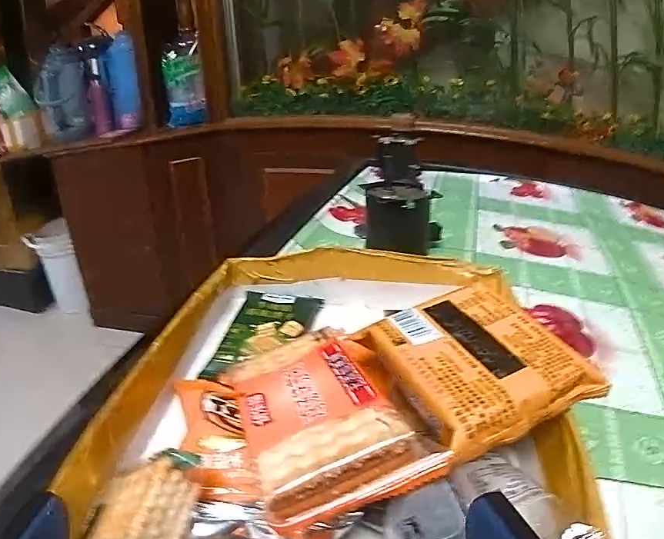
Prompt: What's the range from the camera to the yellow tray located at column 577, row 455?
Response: 6.0 in

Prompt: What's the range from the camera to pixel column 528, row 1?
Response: 44.3 in

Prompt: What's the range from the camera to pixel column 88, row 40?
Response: 57.2 in

